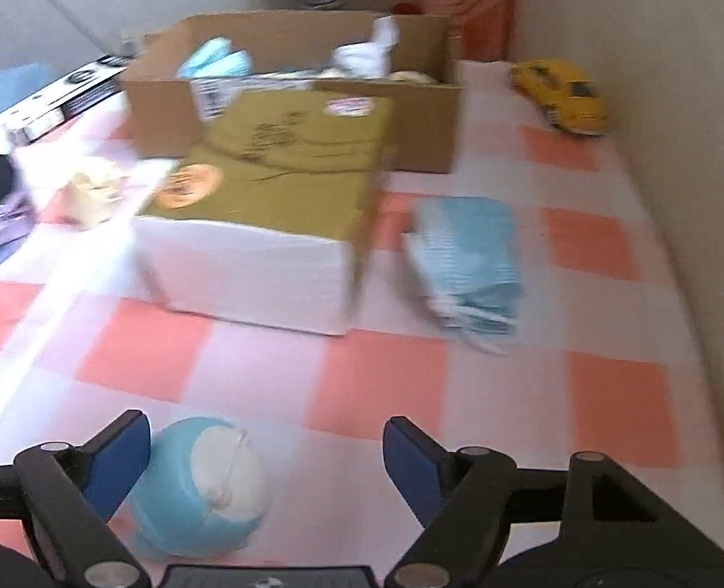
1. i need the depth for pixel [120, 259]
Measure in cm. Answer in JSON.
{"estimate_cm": 27.9}
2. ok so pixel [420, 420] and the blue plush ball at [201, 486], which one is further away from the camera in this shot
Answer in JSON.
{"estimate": "pixel [420, 420]"}
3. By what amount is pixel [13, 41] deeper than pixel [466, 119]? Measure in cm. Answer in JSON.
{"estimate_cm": 84.4}
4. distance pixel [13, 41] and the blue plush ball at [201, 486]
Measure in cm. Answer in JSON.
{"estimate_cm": 174.7}
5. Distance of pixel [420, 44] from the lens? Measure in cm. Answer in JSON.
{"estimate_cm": 39.4}
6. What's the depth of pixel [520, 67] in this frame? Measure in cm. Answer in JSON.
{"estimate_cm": 43.3}
